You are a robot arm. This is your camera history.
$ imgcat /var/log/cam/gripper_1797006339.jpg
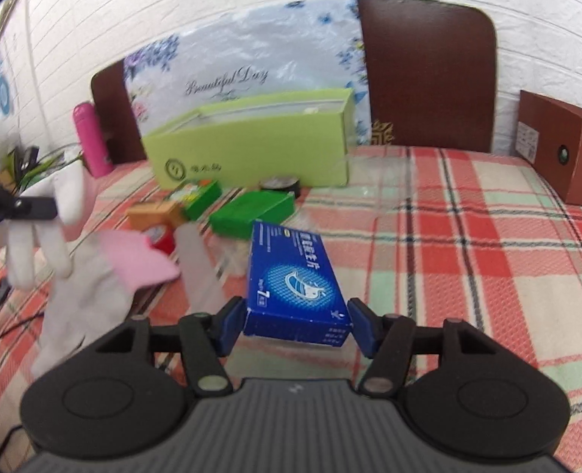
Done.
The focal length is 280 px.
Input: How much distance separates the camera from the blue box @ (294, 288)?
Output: About 0.135 m
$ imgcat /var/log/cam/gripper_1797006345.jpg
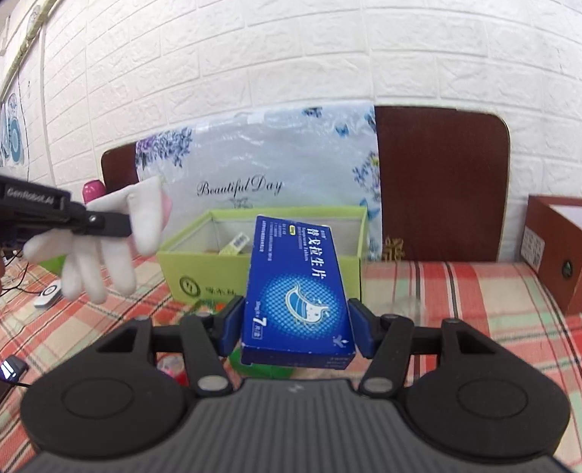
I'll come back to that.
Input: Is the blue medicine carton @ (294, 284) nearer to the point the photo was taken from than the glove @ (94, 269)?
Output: Yes
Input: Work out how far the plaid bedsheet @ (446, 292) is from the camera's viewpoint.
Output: About 0.330 m
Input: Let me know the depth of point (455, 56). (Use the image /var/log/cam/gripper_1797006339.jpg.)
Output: About 0.298 m
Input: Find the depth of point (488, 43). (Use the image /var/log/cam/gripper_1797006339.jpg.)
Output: About 0.263 m
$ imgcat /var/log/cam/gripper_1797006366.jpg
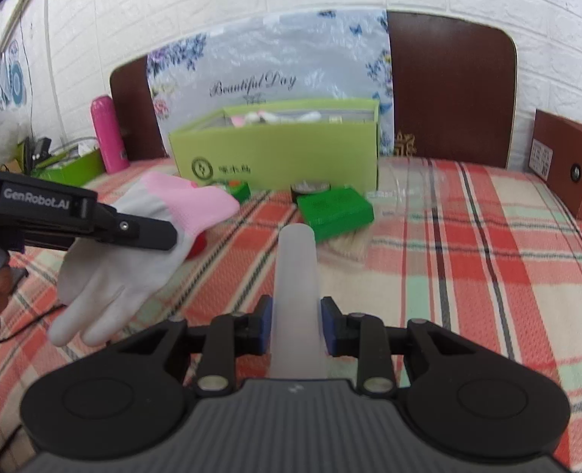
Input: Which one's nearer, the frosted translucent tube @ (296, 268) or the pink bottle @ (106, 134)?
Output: The frosted translucent tube
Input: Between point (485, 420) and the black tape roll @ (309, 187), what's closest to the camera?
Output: Point (485, 420)
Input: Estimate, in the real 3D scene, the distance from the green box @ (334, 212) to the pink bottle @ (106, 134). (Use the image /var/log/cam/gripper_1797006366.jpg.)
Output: About 0.598 m
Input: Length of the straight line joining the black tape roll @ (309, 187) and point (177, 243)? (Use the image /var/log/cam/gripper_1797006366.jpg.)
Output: About 0.182 m
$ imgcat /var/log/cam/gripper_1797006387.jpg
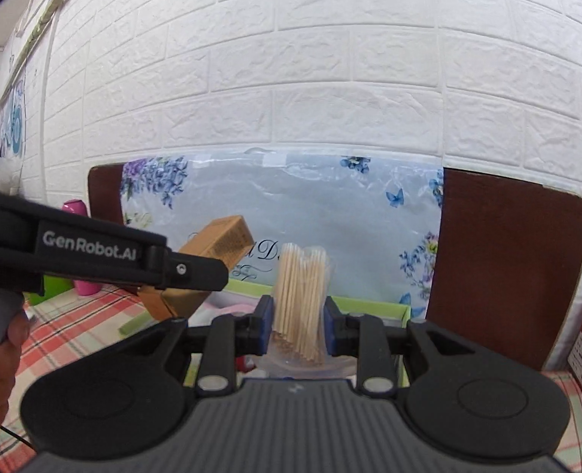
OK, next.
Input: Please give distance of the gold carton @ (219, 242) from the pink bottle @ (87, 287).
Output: About 0.495 m
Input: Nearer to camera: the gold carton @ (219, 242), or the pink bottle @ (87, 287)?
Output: The gold carton
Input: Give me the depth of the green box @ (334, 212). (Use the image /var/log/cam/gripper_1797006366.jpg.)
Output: About 0.249 m
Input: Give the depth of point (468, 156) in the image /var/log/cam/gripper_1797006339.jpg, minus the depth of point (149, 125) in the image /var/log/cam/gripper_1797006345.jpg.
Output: -0.183 m
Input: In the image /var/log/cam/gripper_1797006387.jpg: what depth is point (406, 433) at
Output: About 0.040 m
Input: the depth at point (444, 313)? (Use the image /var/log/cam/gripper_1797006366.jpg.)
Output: About 0.180 m
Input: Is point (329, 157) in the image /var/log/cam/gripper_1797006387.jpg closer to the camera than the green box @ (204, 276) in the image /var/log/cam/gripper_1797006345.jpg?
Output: Yes
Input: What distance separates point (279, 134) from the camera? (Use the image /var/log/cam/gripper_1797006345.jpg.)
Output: About 0.422 m
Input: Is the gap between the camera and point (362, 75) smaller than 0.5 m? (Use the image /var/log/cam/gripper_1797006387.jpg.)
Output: Yes
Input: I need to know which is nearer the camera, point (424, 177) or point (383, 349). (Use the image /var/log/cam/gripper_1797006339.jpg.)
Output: Point (383, 349)
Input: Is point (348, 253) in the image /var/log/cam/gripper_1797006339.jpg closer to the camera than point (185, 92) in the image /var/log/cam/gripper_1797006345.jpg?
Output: Yes
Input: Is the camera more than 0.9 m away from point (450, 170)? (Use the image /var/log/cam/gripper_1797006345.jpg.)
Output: No
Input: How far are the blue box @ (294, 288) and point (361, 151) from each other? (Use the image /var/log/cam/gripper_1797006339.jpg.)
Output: About 0.316 m
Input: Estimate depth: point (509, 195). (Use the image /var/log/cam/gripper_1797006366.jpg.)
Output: About 0.283 m
